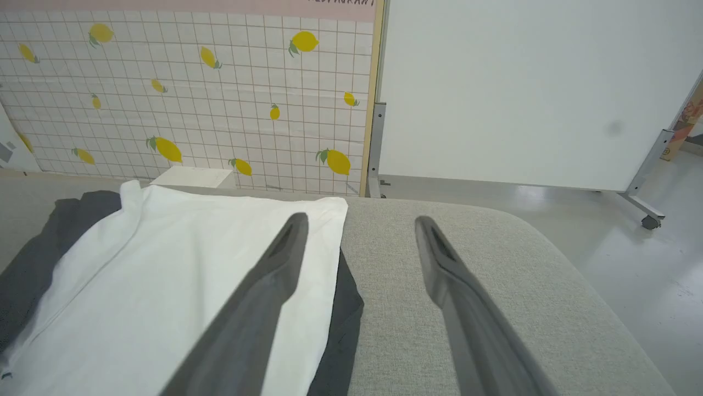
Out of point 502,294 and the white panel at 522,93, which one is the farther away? white panel at 522,93
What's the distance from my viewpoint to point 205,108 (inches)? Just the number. 33.6
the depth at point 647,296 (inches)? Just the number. 29.3
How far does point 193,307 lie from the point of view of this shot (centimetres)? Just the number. 24.8
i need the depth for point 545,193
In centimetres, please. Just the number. 123.4
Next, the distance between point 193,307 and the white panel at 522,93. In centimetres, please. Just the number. 112.3
